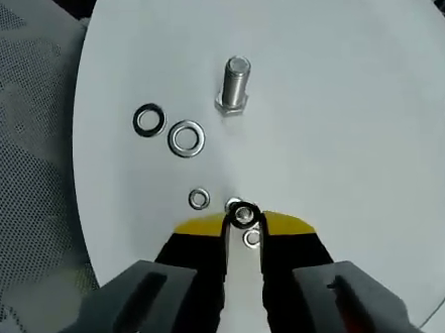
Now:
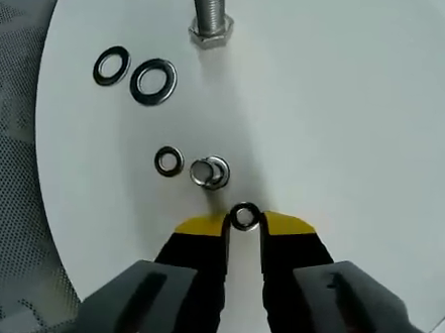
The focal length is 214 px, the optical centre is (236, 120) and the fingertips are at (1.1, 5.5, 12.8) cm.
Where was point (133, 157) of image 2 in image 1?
[170, 197]
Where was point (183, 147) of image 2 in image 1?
[209, 189]
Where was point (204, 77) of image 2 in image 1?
[226, 139]
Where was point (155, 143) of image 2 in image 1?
[188, 186]
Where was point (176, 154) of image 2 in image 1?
[204, 194]
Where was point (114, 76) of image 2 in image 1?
[152, 130]
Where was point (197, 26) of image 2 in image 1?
[221, 99]
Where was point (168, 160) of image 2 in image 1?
[198, 199]
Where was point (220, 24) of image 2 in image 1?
[239, 101]
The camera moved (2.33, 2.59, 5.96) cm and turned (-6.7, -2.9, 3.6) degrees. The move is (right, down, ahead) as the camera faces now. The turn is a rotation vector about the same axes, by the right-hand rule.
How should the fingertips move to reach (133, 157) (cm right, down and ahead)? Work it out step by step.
Match in image 1: (170, 197)
Lens distortion: large, but it mostly cancels out here
Without the rotation = (170, 197) rotated by (6.7, 2.9, -3.6) degrees = (188, 172)
Shift in x = 188 - 133 = 55 px
Pixels from centre = 188 - 236 = -48 px
Depth = (focal length · move right - pixels from centre · move ahead) / shift = (214 · 2.33 - (-48) · 5.96) / 55 = (498.62 - (-286.08)) / 55 = 784.7 / 55 = 14.3 cm
Right of the camera ≈ -7.6 cm
Down from the camera ≈ 2.8 cm
From the fingertips = (right, down, depth) - fingertips = (-7.6, 2.8, 14.3) - (1.1, 5.5, 12.8) = (-8.7, -2.7, 1.5) cm
If I closed now, would that point be between the fingertips? no
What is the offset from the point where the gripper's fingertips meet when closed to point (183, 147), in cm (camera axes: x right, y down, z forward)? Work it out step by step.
Match in image 1: (209, 189)
Lens distortion: small
Without the rotation = (209, 189) rotated by (6.7, 2.9, -3.6) degrees = (224, 163)
Shift in x = 224 - 183 = 41 px
Pixels from centre = 224 - 236 = -12 px
Depth = (focal length · move right - pixels from centre · move ahead) / shift = (214 · 2.33 - (-12) · 5.96) / 41 = (498.62 - (-71.52)) / 41 = 570.14 / 41 = 13.9 cm
Right of the camera ≈ -3.6 cm
Down from the camera ≈ 1.8 cm
From the fingertips = (right, down, depth) - fingertips = (-3.6, 1.8, 13.9) - (1.1, 5.5, 12.8) = (-4.7, -3.7, 1.1) cm
If I closed now, would that point be between the fingertips? no
